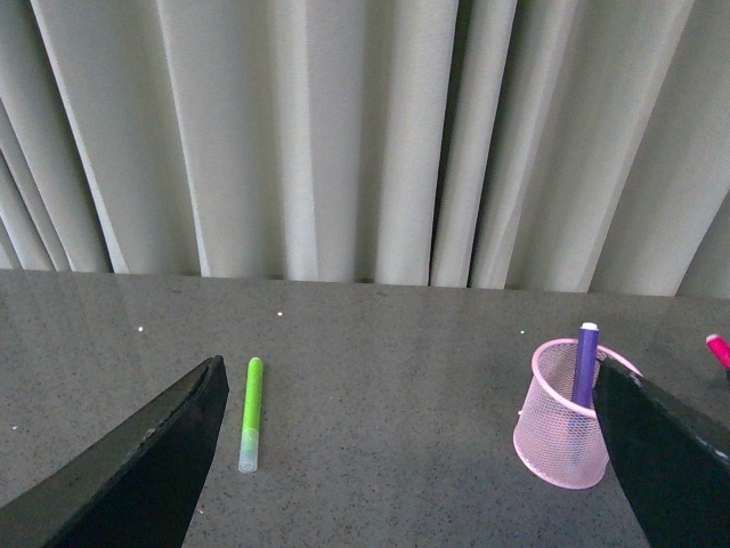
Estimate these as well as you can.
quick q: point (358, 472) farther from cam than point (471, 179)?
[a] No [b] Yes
[a]
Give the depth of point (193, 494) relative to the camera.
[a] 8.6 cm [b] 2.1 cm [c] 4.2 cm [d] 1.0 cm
[a]
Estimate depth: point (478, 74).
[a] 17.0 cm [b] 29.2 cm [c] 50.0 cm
[c]
